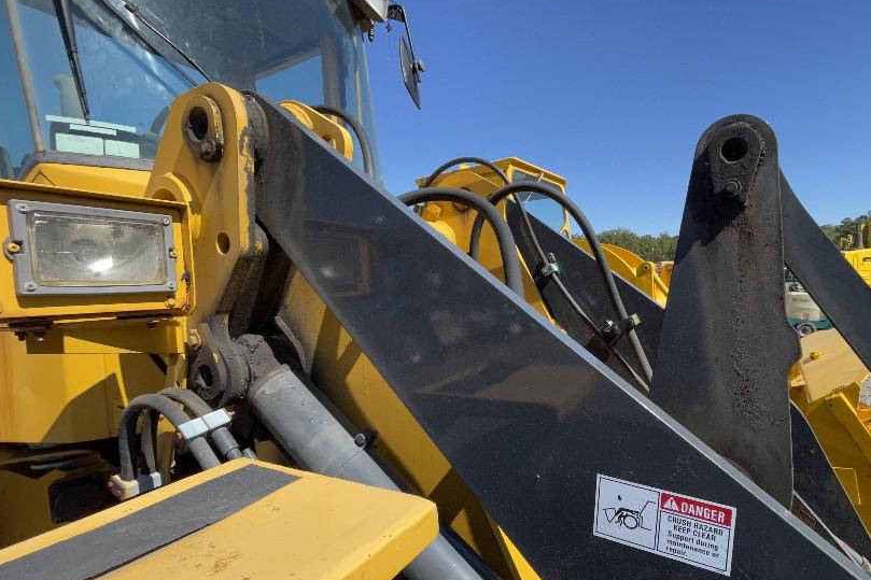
the black steel casting at (x=732, y=307) depth from viewpoint (meters): 1.4
the spot at pixel (x=263, y=179) depth from viewpoint (meters): 1.7
the spot at pixel (x=328, y=577) depth from viewpoint (meters): 1.1
